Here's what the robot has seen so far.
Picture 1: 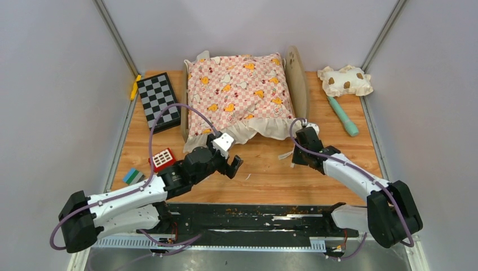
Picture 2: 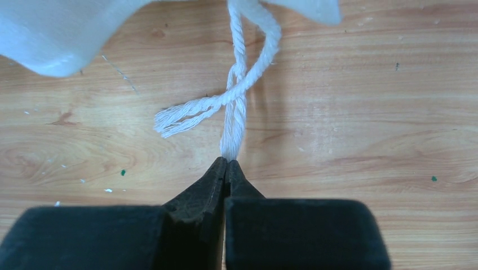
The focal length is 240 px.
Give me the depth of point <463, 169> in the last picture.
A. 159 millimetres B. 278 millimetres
A
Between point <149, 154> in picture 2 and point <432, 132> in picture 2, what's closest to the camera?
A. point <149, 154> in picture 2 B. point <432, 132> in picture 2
B
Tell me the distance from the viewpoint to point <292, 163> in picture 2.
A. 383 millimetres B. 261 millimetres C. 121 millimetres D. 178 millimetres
D
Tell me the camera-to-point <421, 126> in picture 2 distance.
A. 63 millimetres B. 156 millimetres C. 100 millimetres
B
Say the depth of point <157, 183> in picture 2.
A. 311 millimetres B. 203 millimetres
B
